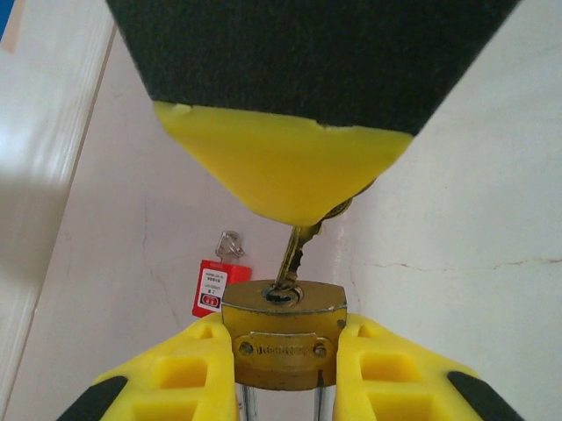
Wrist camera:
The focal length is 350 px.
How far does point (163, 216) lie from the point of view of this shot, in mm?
Somewhere near 364 millimeters.
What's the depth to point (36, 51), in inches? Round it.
Estimated at 20 inches.
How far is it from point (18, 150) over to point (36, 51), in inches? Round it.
About 6 inches apart.
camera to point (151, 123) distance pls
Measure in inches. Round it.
It's roughly 17 inches from the lens.
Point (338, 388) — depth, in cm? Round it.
Estimated at 6 centimeters.
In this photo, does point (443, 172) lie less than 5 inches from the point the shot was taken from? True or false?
false
